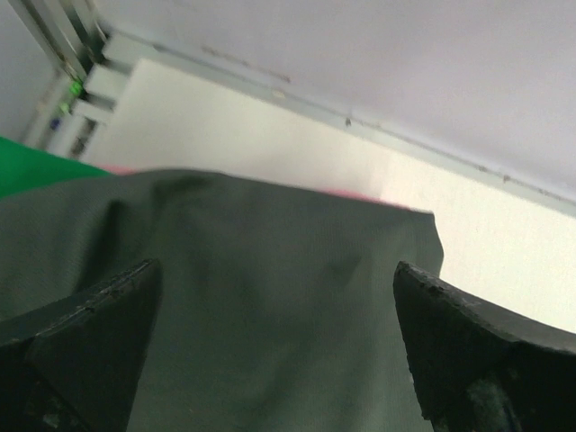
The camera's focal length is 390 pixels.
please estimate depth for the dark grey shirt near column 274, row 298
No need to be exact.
17 cm.
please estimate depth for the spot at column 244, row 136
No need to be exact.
26 cm.
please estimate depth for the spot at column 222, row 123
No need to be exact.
26 cm.
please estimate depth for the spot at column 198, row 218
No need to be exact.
18 cm.
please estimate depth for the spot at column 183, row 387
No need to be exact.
16 cm.
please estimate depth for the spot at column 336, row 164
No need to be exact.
26 cm.
